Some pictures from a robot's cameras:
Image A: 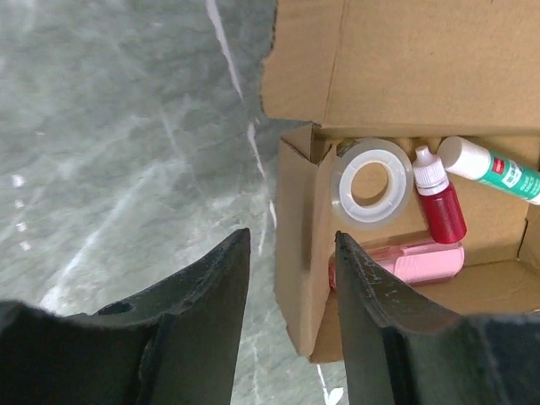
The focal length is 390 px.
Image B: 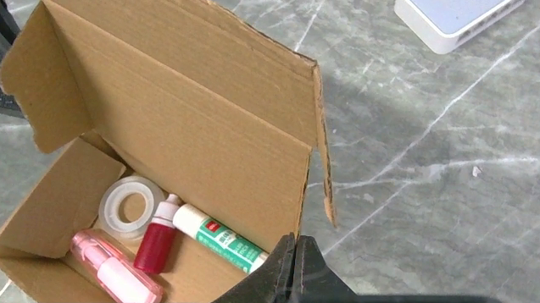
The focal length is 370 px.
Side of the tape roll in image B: left.
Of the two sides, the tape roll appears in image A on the right.
